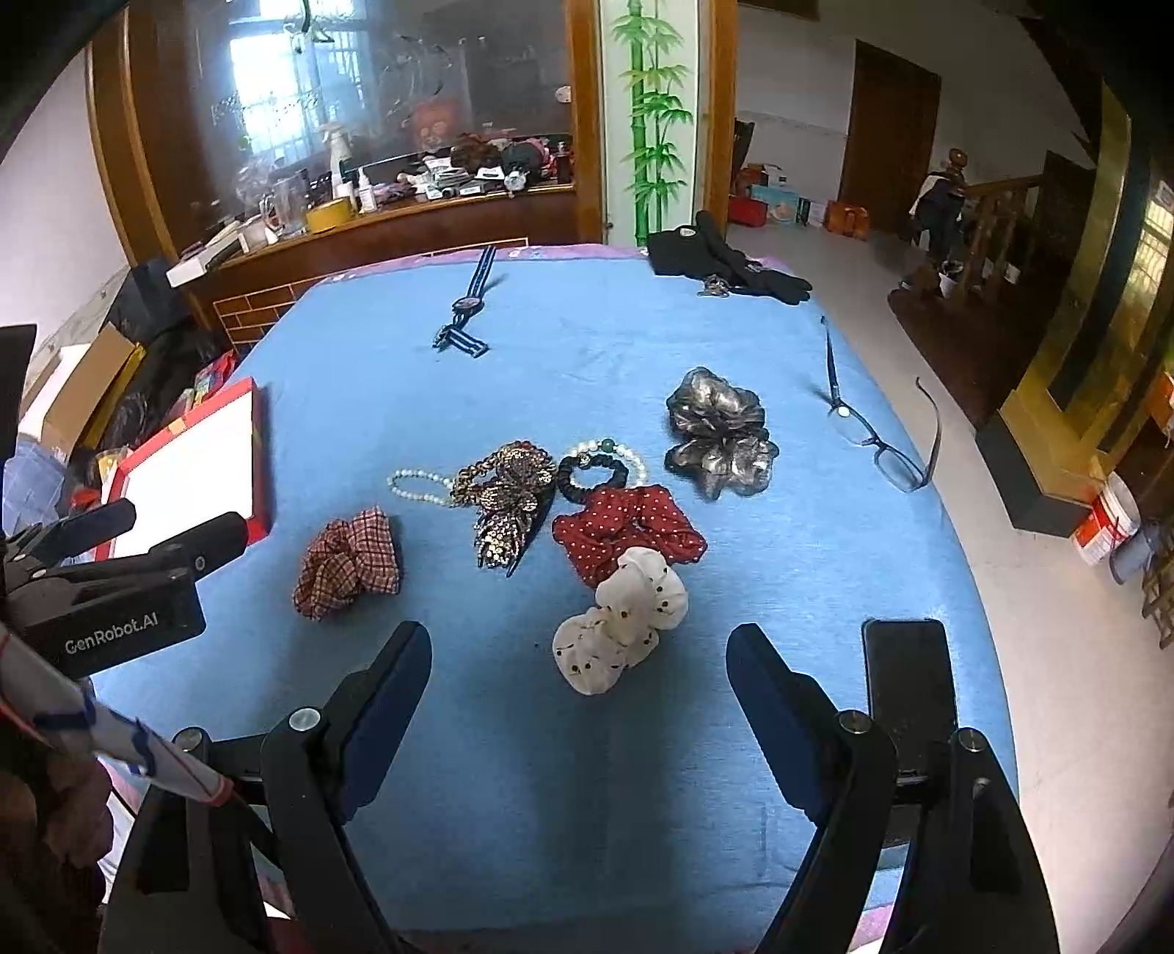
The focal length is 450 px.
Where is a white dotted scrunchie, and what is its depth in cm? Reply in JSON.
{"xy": [621, 621], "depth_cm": 22.5}
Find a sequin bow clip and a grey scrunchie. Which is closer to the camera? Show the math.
Sequin bow clip: pixel (508, 500), depth: about 30.6 cm
Grey scrunchie: pixel (723, 434), depth: about 34.4 cm
Depths: 30.6 < 34.4
Closer: sequin bow clip
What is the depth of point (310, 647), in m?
0.281
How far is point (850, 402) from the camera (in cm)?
42.2
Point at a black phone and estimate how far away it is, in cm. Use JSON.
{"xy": [910, 682], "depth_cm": 23.8}
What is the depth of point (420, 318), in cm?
56.1
